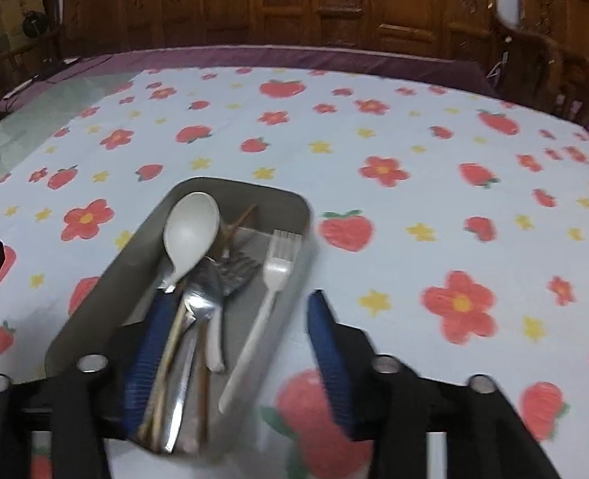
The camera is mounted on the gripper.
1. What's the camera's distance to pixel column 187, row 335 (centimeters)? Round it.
24 centimeters from the camera.
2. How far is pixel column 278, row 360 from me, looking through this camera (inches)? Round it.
9 inches from the camera.
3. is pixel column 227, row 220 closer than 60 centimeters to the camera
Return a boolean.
true
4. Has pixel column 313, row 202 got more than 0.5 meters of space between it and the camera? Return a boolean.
false
